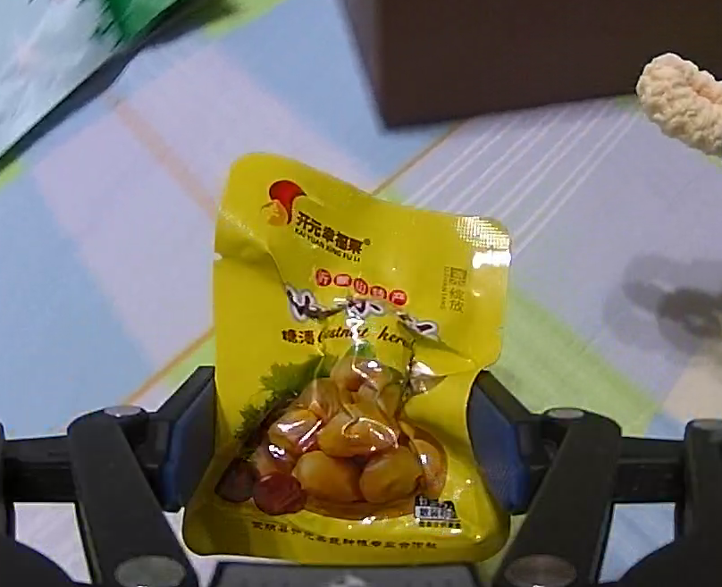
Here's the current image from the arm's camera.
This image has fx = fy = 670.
For this image, is the camera closer to the yellow chestnut snack pouch near 358,358 or not, when compared with the box near 492,10? Yes.
For this image, is the camera closer to the large blue-green snack bag near 28,46 or not, when compared with the scrunchie near 684,99? No.
For this image, is the camera closer to the spot at 6,279 or not, when compared with the spot at 341,55? Yes.
For this image, is the camera closer to the spot at 221,138 or not, when compared with the spot at 359,272? No.
For this image, is the camera closer to the spot at 545,179 or not, when compared with the spot at 422,410? No.
